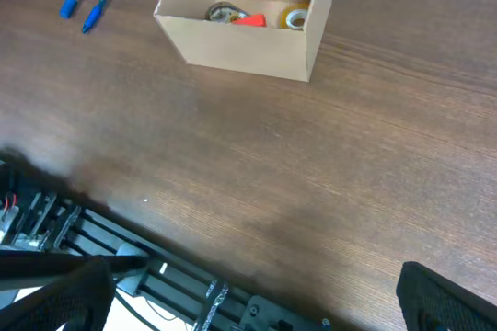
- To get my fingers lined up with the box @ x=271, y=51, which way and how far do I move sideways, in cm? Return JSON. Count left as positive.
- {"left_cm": -1.5}
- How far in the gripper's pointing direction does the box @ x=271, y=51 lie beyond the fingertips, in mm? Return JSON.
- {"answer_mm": 310}
